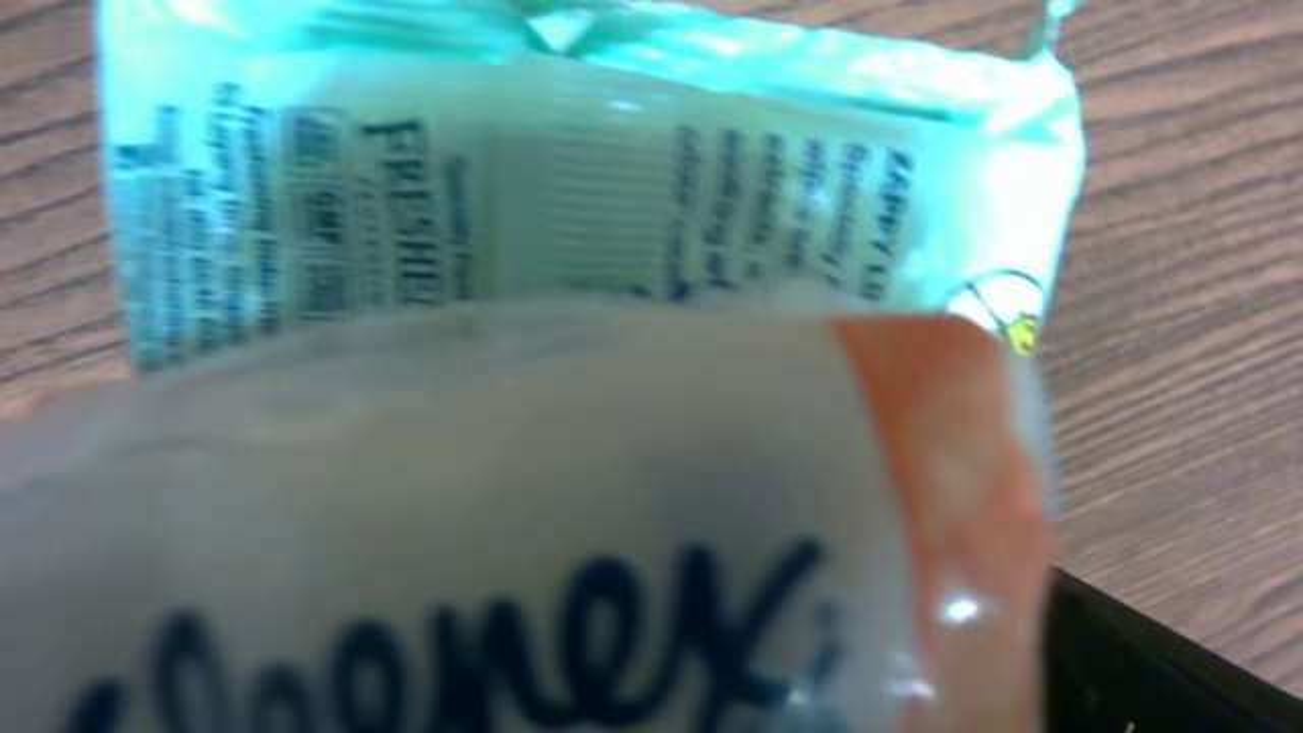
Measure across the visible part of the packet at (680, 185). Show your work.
Physical size ≈ 22.4 cm
Edges: (108, 185), (1080, 185)
Size in pixels = 1080 − 108 = 972 px
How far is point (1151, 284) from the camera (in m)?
0.179
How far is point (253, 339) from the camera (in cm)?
13.1
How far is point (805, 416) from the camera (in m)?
0.100
